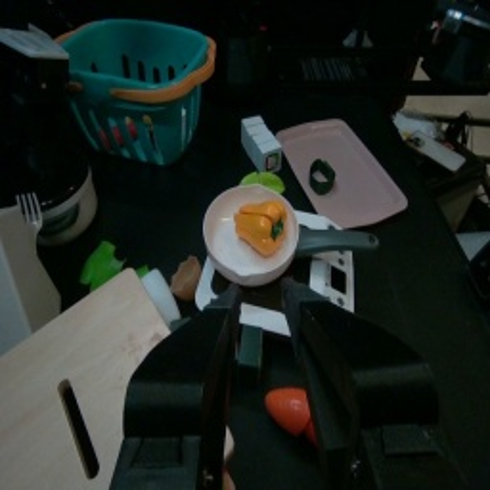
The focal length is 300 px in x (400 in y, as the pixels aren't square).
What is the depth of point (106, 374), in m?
0.208
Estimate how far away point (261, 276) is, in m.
0.327
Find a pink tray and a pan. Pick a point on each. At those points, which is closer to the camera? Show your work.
Pink tray: pixel (360, 194), depth ~ 48.3 cm
Pan: pixel (230, 255), depth ~ 36.2 cm
Depths: 36.2 < 48.3
Closer to the camera: pan
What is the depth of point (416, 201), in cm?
47.6
